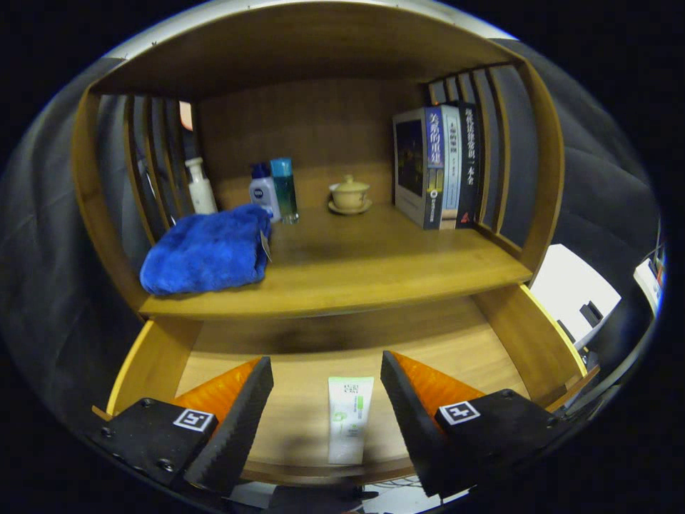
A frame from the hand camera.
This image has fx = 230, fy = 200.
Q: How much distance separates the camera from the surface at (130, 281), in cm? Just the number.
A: 21.8
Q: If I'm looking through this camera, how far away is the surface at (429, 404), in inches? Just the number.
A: 3.0
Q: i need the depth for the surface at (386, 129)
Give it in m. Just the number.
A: 0.472
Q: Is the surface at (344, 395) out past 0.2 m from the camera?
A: yes
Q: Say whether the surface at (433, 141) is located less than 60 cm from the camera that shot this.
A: yes
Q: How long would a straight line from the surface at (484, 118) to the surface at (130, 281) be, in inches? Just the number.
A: 24.1
